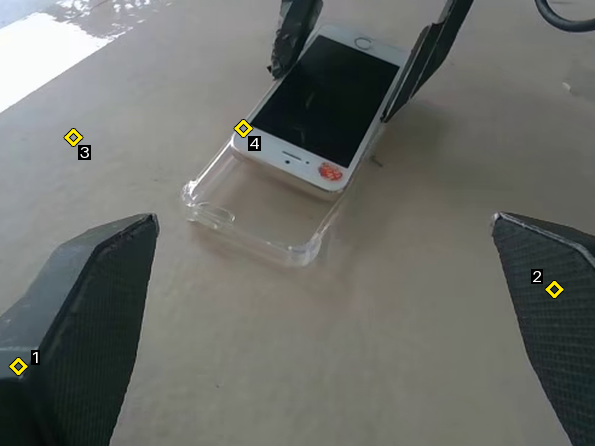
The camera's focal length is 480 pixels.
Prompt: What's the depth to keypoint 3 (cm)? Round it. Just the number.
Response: 22

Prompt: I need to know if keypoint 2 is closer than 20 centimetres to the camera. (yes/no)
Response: yes

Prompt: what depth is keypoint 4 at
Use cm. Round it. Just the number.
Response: 22

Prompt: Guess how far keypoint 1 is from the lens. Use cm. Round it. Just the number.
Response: 6

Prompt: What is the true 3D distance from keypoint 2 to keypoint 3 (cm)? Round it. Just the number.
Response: 21

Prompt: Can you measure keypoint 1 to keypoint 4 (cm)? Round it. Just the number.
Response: 18

